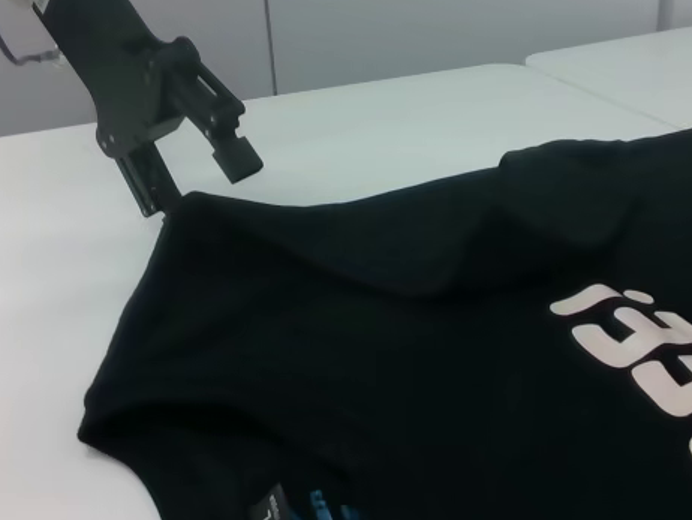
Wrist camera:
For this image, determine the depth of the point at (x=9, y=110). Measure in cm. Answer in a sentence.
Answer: It's 86.1 centimetres away.
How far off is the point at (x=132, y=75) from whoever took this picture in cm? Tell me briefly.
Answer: Roughly 44.6 centimetres from the viewpoint.
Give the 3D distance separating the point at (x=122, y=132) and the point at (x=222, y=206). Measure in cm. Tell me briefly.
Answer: Close to 6.7 centimetres.
